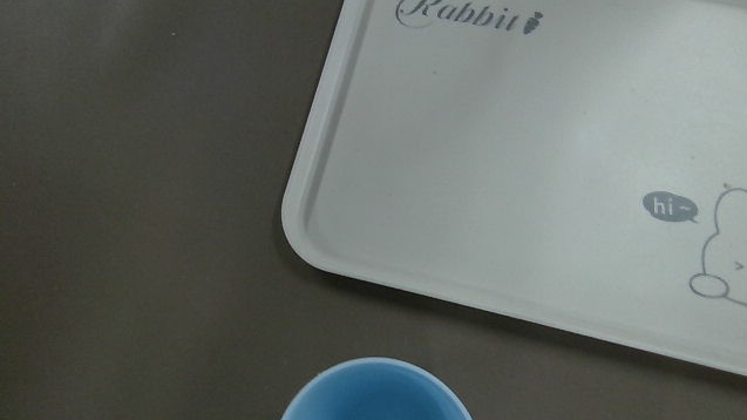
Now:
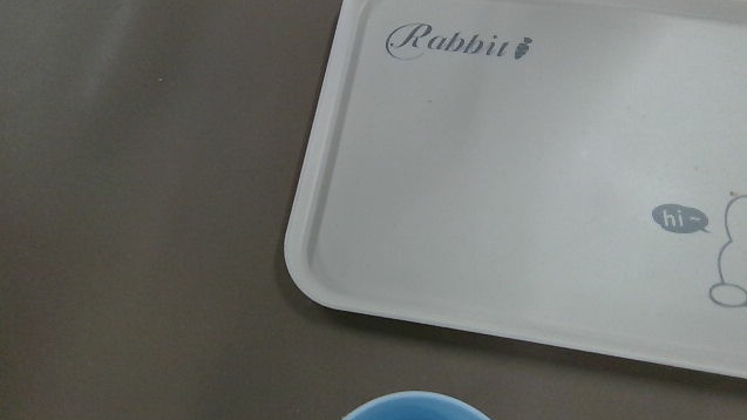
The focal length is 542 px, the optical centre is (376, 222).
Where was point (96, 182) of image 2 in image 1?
[106, 132]
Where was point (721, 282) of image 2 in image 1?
[703, 272]
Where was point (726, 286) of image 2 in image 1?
[707, 277]
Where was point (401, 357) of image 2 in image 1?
[385, 321]
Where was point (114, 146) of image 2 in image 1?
[124, 97]
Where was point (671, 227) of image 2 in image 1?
[660, 214]
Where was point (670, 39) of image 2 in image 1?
[684, 23]
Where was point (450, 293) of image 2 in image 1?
[438, 264]
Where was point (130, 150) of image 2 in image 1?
[140, 103]
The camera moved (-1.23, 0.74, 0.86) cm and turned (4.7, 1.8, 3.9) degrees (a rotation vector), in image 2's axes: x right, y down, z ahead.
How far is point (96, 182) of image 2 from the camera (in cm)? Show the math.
In image 1: (106, 132)
Lens distortion: small
Without the rotation = (106, 132) rotated by (-4.7, -1.8, -3.9) degrees = (83, 195)
Shift in x = 83 − 96 = -13 px
Pixels from centre = 83 − 376 = -293 px
Depth = (focal length × move right − pixels from centre × move ahead) ÷ shift = (542 × (-1.23) − (-293) × 0.86) ÷ (-13) = (-666.66 − (-251.98)) ÷ (-13) = -414.68 ÷ (-13) = 31.9 cm
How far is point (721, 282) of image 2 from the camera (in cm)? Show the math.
In image 1: (703, 272)
Lens distortion: small
Without the rotation = (703, 272) rotated by (-4.7, -1.8, -3.9) degrees = (687, 294)
Shift in x = 687 − 721 = -34 px
Pixels from centre = 687 − 376 = 311 px
Depth = (focal length × move right − pixels from centre × move ahead) ÷ shift = (542 × (-1.23) − 311 × 0.86) ÷ (-34) = (-666.66 − 267.46) ÷ (-34) = -934.12 ÷ (-34) = 27.5 cm
